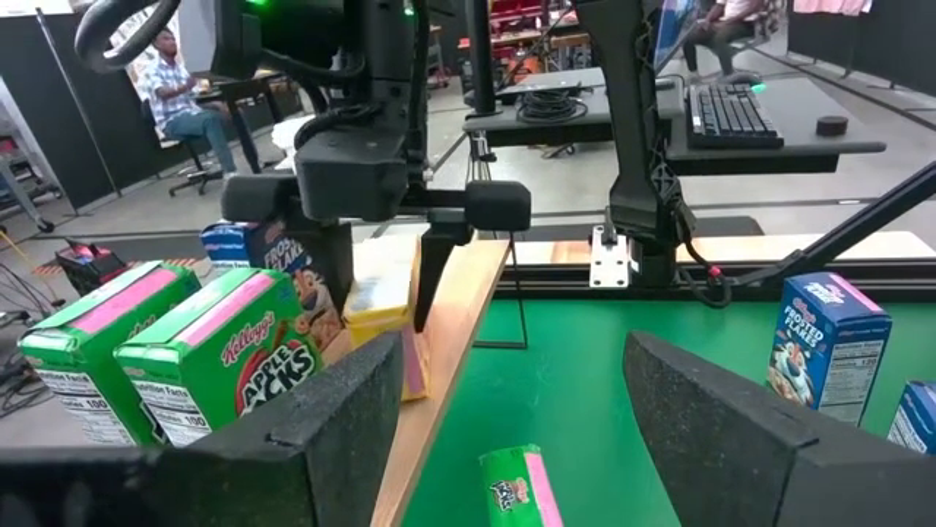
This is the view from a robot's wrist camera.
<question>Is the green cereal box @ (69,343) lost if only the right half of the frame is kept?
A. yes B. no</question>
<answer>A</answer>
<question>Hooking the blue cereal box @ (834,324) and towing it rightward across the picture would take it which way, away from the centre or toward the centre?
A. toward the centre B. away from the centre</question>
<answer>B</answer>
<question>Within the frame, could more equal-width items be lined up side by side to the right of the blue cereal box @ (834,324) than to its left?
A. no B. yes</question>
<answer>A</answer>
